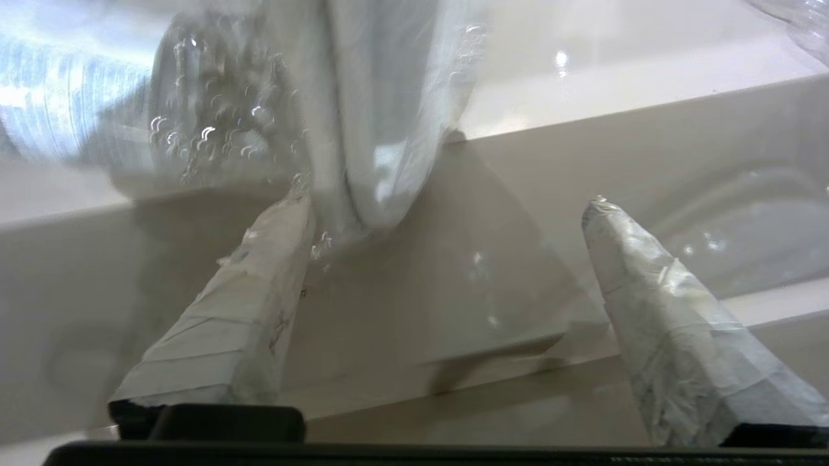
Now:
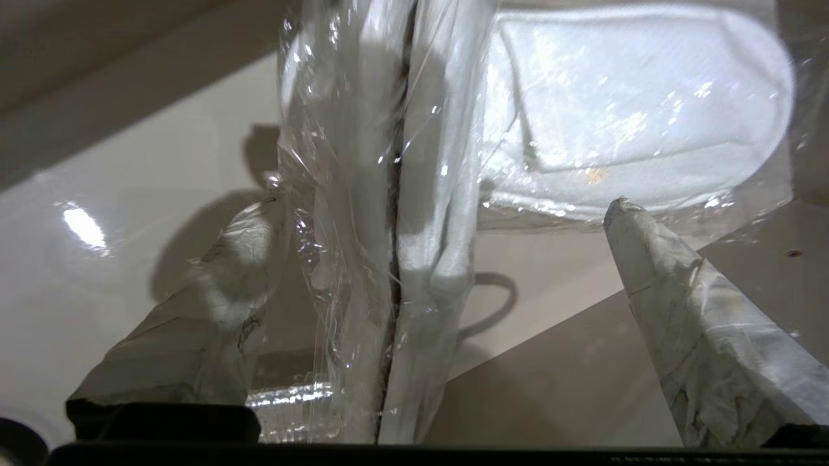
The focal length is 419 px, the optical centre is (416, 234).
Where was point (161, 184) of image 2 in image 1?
out of view
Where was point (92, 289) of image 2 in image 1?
out of view
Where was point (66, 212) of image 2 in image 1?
out of view
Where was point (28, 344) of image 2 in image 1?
out of view
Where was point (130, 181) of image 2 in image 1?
out of view
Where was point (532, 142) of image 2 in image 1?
out of view
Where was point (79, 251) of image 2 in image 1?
out of view
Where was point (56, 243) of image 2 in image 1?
out of view
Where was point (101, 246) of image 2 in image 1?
out of view
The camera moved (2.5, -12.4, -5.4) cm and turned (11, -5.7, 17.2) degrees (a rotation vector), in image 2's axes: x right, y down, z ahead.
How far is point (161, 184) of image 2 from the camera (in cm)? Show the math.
In image 1: out of view, so can't triangulate
Estimated depth: about 21.5 cm
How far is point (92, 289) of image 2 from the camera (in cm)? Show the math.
In image 1: out of view, so can't triangulate
Estimated depth: about 22.7 cm
